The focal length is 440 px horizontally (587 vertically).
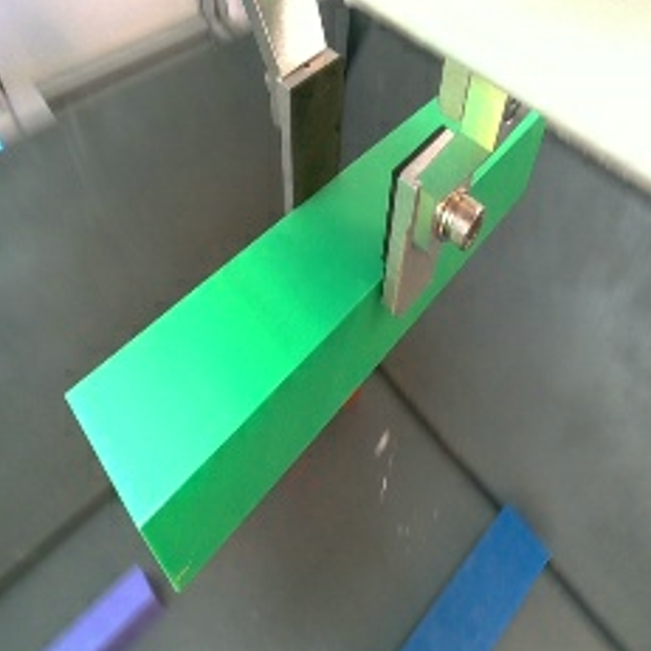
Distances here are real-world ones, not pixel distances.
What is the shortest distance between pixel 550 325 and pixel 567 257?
0.04 m

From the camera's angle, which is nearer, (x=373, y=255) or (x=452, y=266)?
(x=373, y=255)

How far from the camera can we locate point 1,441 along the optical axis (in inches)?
12.31

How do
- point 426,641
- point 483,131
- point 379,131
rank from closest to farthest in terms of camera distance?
1. point 483,131
2. point 426,641
3. point 379,131

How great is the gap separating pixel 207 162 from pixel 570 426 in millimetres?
332

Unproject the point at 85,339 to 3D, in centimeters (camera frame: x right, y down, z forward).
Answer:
(-18.5, 0.8, 33.9)

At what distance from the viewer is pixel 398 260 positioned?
14.0 cm

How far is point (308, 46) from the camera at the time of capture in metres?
0.15

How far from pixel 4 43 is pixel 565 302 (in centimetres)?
76.1

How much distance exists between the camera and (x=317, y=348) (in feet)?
0.46

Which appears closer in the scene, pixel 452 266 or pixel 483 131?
pixel 483 131

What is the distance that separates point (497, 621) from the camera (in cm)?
28.1

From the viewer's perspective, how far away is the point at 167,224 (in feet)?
1.20

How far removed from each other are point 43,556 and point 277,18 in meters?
0.34

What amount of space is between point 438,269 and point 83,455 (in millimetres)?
293

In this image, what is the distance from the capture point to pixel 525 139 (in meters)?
0.21

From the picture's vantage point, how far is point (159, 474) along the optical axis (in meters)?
0.12

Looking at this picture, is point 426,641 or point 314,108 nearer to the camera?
point 314,108

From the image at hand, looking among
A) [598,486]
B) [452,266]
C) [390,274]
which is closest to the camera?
[390,274]

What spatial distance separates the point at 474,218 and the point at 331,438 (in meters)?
0.28

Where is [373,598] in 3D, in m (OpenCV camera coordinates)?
(0.035, 0.150, 0.322)

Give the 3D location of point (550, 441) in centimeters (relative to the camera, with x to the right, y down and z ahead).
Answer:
(17.1, 6.6, 33.1)

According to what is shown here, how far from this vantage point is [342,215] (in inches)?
6.75
